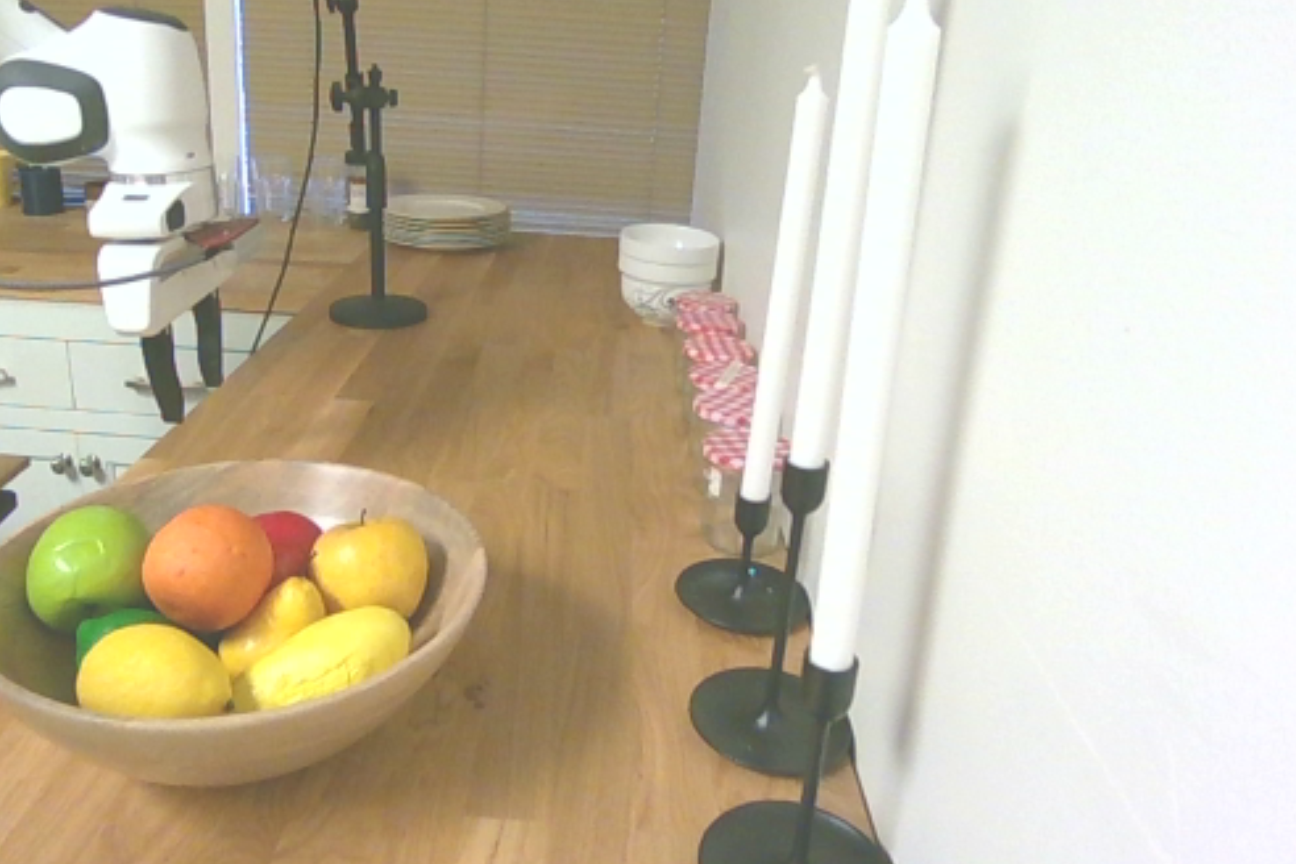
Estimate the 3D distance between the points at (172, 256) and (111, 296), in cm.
7.1
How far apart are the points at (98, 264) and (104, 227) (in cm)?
3.0
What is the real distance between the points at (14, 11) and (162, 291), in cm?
30.4
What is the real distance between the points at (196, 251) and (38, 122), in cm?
16.7
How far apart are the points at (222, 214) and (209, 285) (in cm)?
7.4
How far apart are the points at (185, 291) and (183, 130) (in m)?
0.140
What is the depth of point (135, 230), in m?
0.827
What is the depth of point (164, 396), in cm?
91.6
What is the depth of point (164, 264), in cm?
87.3
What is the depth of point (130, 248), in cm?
83.3
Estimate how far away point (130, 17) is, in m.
0.825
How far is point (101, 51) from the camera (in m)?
0.830
